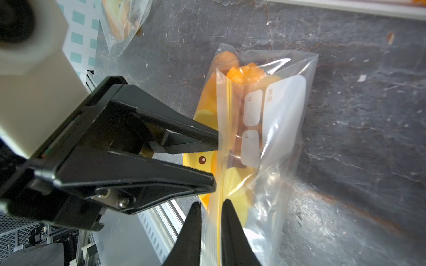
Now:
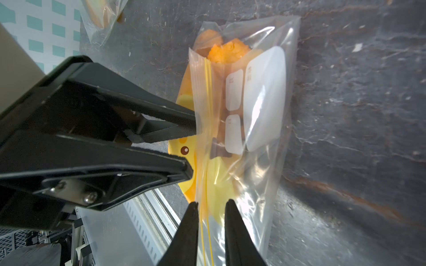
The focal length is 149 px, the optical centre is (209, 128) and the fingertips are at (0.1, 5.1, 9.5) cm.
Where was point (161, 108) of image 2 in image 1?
[189, 127]
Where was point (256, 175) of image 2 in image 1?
[268, 186]
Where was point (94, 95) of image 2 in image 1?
[131, 113]
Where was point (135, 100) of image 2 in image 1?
[167, 120]
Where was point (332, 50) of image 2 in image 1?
[339, 78]
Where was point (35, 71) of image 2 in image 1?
[80, 88]
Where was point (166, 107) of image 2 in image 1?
[193, 127]
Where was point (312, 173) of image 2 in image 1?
[320, 186]
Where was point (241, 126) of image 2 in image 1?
[259, 141]
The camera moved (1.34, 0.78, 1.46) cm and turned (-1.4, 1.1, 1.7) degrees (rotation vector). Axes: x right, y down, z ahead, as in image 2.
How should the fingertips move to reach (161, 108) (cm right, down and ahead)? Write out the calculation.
Match in image 1: (189, 127)
Lens distortion: small
Corrected for the turn = (189, 127) rotated by (1.4, -1.1, -1.7) degrees = (186, 124)
Disparity in x = 186 - 161 = 25 px
Pixels from centre = 186 - 209 = -23 px
Depth = (focal length * move right - pixels from centre * move ahead) / disparity = (149 * 1.34 - (-23) * 1.46) / 25 = (199.66 - (-33.58)) / 25 = 233.24 / 25 = 9.3 cm
Right of the camera = (x - centre x) * depth / focal length = (161 - 209) * 9.3 / 149 = -3.0 cm
Down from the camera = (y - centre y) * depth / focal length = (108 - 128) * 9.3 / 149 = -1.2 cm
From the fingertips = (right, down, depth) - fingertips = (-3.0, -1.2, 9.3) - (0.1, 5.1, 9.5) = (-3.1, -6.3, -0.2) cm
Would the fingertips close on that exact spot? no
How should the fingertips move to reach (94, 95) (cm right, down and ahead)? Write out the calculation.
Match in image 1: (131, 113)
Lens distortion: small
Corrected for the turn = (131, 113) rotated by (1.4, -1.1, -1.7) degrees = (127, 112)
Disparity in x = 127 - 94 = 33 px
Pixels from centre = 127 - 209 = -82 px
Depth = (focal length * move right - pixels from centre * move ahead) / disparity = (149 * 1.34 - (-82) * 1.46) / 33 = (199.66 - (-119.72)) / 33 = 319.38 / 33 = 9.7 cm
Right of the camera = (x - centre x) * depth / focal length = (94 - 209) * 9.7 / 149 = -7.5 cm
Down from the camera = (y - centre y) * depth / focal length = (95 - 128) * 9.7 / 149 = -2.1 cm
From the fingertips = (right, down, depth) - fingertips = (-7.5, -2.1, 9.7) - (0.1, 5.1, 9.5) = (-7.6, -7.2, 0.2) cm
Would the fingertips close on that exact spot? no
